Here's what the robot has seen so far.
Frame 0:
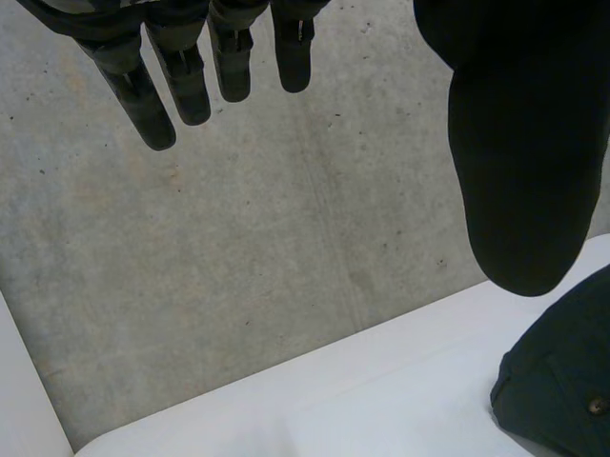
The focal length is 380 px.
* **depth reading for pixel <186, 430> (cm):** 62.4
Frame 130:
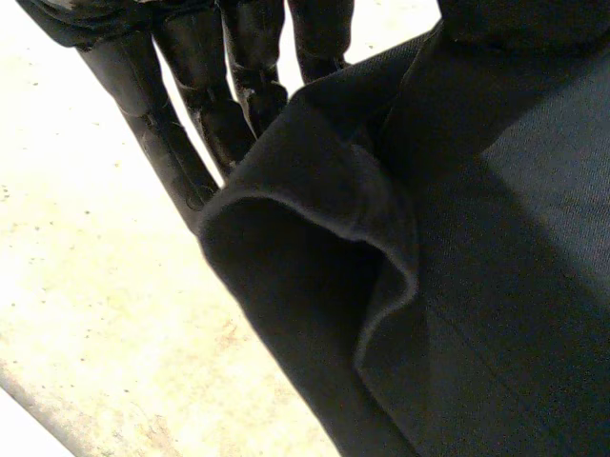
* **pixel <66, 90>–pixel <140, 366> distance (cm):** 53.4
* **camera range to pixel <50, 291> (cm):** 65.2
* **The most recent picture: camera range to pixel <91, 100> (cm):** 70.3
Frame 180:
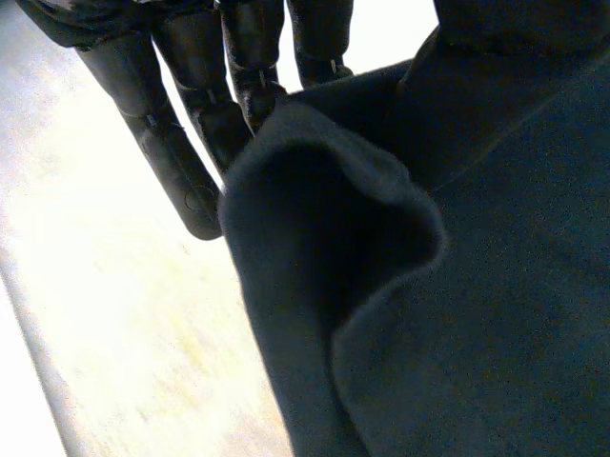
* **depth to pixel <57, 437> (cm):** 55.4
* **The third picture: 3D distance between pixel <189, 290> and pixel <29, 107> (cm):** 65.2
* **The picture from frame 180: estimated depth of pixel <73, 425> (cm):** 55.3
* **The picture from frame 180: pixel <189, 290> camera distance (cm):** 60.5
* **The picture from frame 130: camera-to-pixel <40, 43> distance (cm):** 70.6
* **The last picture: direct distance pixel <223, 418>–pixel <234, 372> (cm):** 6.1
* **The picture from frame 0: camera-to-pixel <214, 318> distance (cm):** 69.9
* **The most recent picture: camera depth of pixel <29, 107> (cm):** 86.5
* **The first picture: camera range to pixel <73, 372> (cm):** 65.4
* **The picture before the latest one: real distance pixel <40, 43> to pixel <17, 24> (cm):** 5.3
